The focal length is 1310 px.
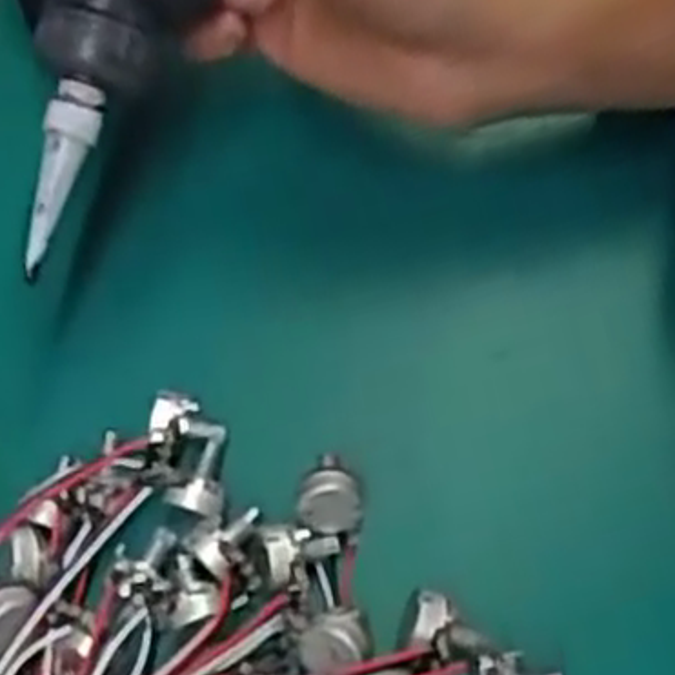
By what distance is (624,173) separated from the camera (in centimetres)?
38.6

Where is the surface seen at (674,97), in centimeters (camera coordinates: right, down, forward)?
(8.9, -6.4, 36.0)

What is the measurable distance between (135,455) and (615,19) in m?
0.163

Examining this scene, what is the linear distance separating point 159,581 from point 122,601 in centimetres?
1.1

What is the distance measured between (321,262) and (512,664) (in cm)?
13.3

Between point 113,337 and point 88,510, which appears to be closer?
point 88,510

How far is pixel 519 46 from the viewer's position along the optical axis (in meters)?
0.333

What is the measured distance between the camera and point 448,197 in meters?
0.390

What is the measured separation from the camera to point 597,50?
1.118 feet

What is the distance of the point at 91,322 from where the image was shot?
0.372 metres

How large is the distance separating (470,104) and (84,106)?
10.2cm

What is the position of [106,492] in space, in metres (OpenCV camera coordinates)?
(-0.058, 0.039, 0.325)

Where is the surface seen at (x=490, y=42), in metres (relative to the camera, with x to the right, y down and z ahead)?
(0.038, -0.073, 0.331)

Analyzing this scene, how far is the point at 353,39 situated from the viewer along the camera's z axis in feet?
1.116

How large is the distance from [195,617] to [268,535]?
0.088ft

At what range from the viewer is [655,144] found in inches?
14.91

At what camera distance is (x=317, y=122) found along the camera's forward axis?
378mm

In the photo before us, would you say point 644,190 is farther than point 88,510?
Yes

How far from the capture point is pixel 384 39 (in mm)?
336

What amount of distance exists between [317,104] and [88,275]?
8.2cm
